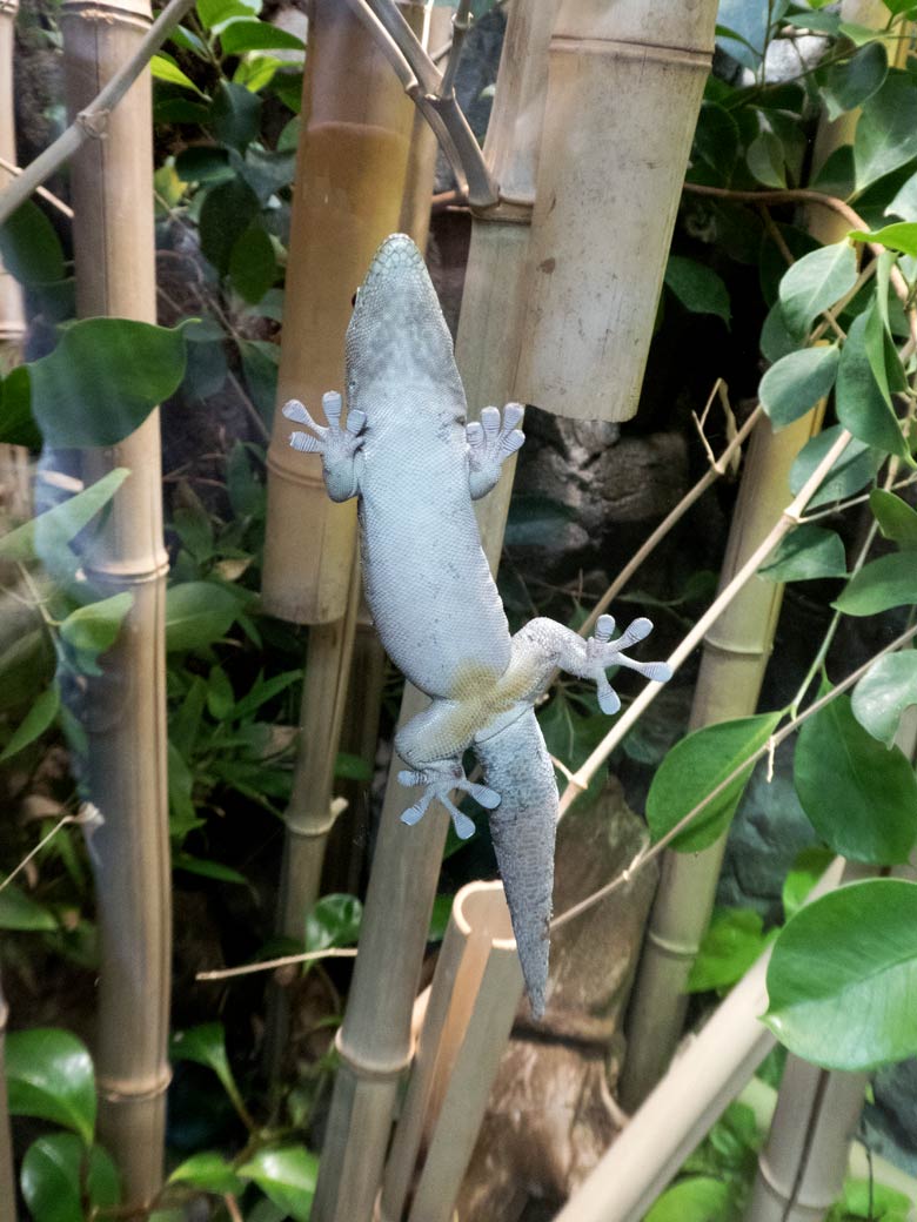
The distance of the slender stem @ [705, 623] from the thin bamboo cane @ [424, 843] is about 0.125 meters.
